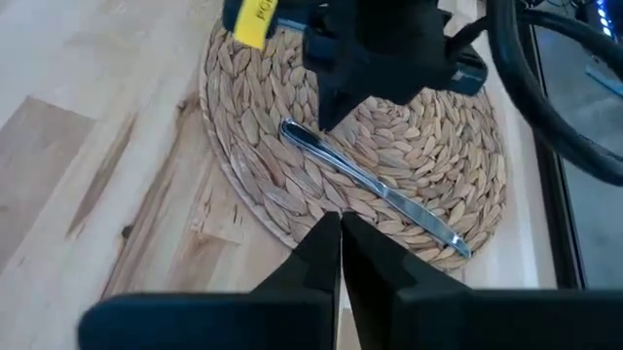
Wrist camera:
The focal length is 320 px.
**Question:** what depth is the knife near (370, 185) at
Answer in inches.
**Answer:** 11.4 inches.

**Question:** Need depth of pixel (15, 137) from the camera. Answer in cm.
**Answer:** The depth is 19.7 centimeters.

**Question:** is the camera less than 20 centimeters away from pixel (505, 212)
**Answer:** no

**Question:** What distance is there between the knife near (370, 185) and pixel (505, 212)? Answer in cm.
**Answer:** Estimated: 17.7 centimeters.

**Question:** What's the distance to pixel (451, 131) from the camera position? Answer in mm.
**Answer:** Close to 354 millimeters.

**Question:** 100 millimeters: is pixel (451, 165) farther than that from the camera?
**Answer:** yes

